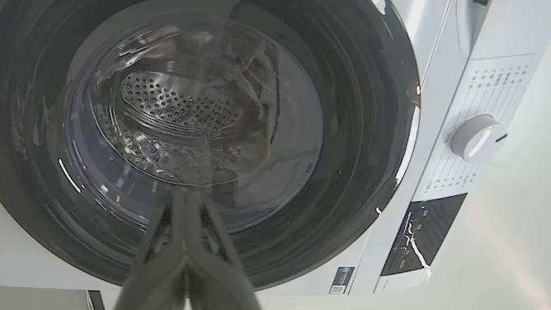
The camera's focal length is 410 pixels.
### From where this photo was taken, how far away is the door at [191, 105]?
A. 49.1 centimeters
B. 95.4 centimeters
A

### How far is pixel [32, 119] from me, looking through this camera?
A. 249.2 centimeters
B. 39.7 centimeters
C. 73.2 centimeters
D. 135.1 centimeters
B

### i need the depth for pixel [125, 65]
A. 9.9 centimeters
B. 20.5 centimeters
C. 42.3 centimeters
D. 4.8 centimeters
C

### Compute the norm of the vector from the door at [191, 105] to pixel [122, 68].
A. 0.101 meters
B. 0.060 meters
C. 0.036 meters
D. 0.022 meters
A

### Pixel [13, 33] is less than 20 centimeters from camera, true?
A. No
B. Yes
A

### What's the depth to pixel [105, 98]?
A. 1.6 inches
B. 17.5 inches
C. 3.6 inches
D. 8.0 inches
B

